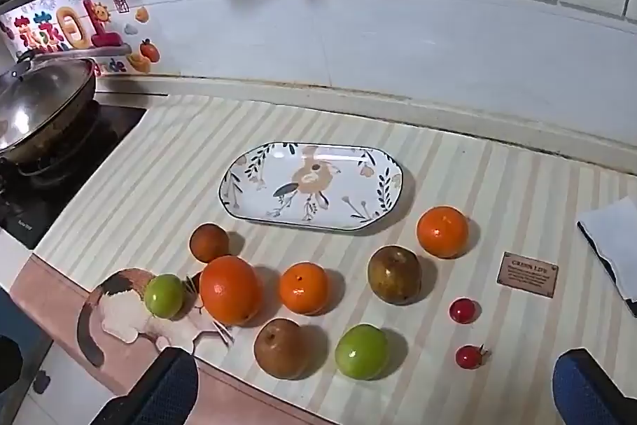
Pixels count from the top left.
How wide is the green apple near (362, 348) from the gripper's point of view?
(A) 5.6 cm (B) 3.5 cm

A

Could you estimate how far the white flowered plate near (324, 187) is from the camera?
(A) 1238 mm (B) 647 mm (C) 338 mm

B

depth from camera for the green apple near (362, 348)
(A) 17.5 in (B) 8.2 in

A

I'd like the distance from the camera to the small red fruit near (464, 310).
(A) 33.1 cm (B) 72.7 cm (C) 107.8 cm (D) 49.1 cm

D

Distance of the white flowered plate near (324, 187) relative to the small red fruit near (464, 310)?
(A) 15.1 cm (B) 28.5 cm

B

